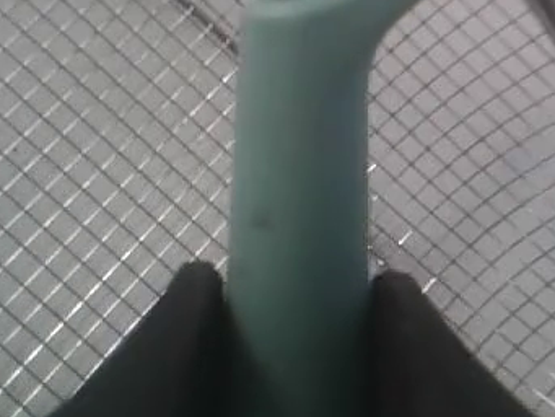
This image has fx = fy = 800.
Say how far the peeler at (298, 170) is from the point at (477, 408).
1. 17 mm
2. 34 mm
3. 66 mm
2
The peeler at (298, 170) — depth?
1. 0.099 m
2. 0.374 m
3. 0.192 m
1
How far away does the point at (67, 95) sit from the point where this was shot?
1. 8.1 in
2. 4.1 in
1
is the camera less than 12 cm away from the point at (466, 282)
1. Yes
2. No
2
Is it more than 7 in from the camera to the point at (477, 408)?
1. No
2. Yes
1
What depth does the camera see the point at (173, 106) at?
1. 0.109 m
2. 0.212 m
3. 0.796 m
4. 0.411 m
2
